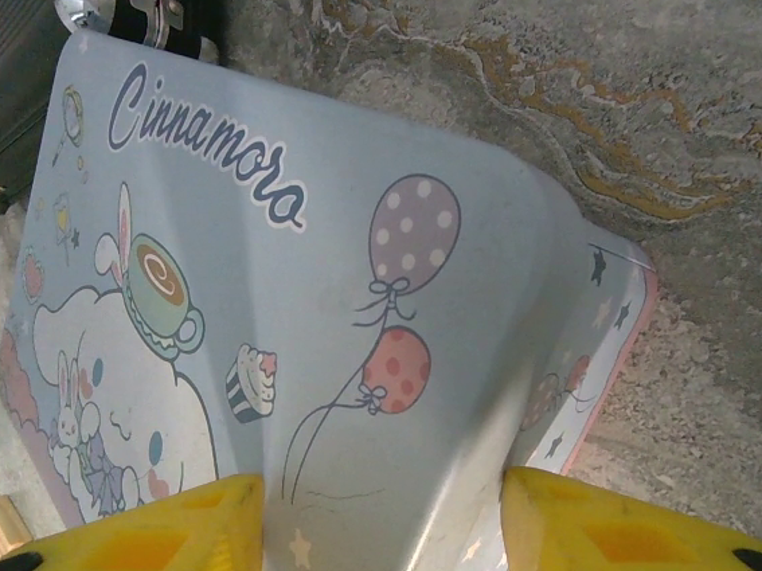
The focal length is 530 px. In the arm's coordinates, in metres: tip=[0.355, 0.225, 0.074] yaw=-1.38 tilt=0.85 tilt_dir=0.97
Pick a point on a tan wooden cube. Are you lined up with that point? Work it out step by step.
Tan wooden cube: pixel (4, 525)
Where the gripper would land, going straight down: (388, 496)
Offset right in the image ≈ -0.376 m
Offset up in the image ≈ -0.081 m
Image right, in the arm's axes = (cos(yaw), sin(yaw)) = (cos(-1.38), sin(-1.38)) = (0.190, -0.982)
Image up, in the arm's axes = (-sin(yaw), cos(yaw)) = (0.982, 0.190)
Move = offset right × image right + offset up × image up = -0.376 × (0.190, -0.982) + (-0.081) × (0.982, 0.190) = (-0.151, 0.354) m
Goal = tip + move = (0.355, 0.225) + (-0.151, 0.354) = (0.204, 0.579) m
Length of the move = √((-0.151)² + 0.354²) = 0.385 m
Lined up (within 0.02 m)? 0.385 ≥ 0.02, so no
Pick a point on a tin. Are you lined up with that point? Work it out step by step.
Tin: pixel (354, 311)
Where the gripper would land, going straight down: (388, 496)
Offset right in the image ≈ 0.006 m (measured in the arm's xy plane; from this camera angle, the point appears left of the landing spot)
Offset up in the image ≈ 0.032 m
Image right, in the arm's axes = (cos(yaw), sin(yaw)) = (cos(-1.38), sin(-1.38)) = (0.190, -0.982)
Image up, in the arm's axes = (-sin(yaw), cos(yaw)) = (0.982, 0.190)
Move = offset right × image right + offset up × image up = 0.006 × (0.190, -0.982) + 0.032 × (0.982, 0.190) = (0.033, 0.000) m
Goal = tip + move = (0.355, 0.225) + (0.033, 0.000) = (0.388, 0.225) m
Length of the move = √(0.033² + 0.000²) = 0.033 m
Lined up (within 0.02 m)? 0.033 ≥ 0.02, so no
